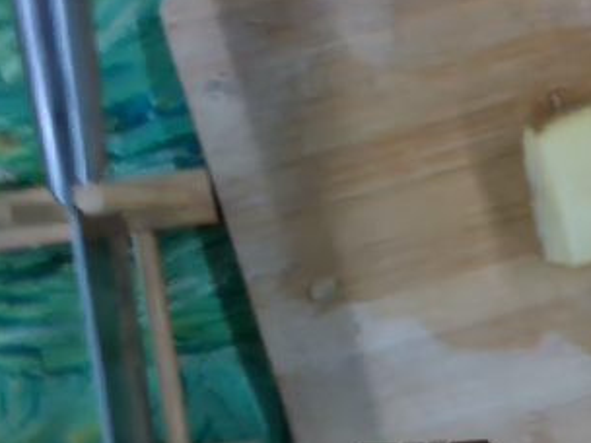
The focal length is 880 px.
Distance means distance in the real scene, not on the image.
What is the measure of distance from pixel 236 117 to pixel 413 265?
0.091m

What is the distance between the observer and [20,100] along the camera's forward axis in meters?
0.381

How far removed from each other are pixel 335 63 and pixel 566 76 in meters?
0.091

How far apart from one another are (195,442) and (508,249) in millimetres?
154

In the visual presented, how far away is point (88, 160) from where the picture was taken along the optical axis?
0.286 m

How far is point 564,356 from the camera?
0.340 metres

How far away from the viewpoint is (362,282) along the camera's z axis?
0.350 metres

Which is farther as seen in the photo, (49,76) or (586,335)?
(586,335)

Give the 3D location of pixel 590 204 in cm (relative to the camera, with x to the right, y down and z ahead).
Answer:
(10.7, -0.6, 31.0)

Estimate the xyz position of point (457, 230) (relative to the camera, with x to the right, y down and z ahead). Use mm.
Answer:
(64, 3, 342)

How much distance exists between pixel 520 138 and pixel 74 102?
16.3 cm

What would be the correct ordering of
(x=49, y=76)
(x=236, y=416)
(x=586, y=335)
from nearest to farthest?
(x=49, y=76) → (x=586, y=335) → (x=236, y=416)

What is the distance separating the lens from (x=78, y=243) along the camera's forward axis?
0.924ft

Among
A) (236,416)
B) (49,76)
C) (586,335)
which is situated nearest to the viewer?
(49,76)

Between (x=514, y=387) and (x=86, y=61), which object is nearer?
(x=86, y=61)

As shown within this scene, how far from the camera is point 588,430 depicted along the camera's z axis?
13.41 inches

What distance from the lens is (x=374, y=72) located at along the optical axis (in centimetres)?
34.4

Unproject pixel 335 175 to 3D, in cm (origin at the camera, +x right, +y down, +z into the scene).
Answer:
(1.6, -1.8, 34.9)

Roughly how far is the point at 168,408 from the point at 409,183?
135 millimetres

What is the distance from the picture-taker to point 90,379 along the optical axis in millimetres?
384

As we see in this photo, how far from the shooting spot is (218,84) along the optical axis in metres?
0.353
